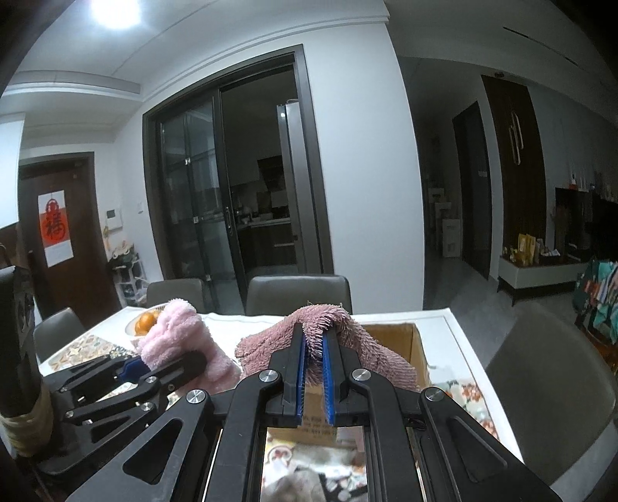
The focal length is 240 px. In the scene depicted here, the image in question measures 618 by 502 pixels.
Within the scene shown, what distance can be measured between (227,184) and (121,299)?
1.657 m

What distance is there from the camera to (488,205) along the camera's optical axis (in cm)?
213.5

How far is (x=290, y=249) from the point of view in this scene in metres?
3.630

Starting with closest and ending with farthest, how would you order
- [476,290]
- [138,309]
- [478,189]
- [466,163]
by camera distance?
[138,309] → [476,290] → [478,189] → [466,163]

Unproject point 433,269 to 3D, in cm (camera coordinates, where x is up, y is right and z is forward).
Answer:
(-4.8, 161.9, 291.2)

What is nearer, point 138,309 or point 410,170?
point 138,309

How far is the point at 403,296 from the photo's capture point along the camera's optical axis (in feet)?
4.961

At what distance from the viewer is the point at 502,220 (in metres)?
1.826

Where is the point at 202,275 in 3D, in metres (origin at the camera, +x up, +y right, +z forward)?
(-0.087, -0.977, 1.956)

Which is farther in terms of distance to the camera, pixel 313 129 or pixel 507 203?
pixel 507 203

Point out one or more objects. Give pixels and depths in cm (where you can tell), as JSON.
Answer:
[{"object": "dusty-pink terry cloth", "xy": [380, 358]}, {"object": "open cardboard box", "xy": [409, 340], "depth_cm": 35.5}]

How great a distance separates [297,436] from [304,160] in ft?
5.070

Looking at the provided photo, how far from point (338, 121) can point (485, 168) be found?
202.0 cm

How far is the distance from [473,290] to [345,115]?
2177 millimetres

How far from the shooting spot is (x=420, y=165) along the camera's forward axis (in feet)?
4.083

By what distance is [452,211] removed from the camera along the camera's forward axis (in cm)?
315.1

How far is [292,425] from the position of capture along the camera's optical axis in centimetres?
6.5

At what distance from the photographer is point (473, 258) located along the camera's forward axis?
9.038ft
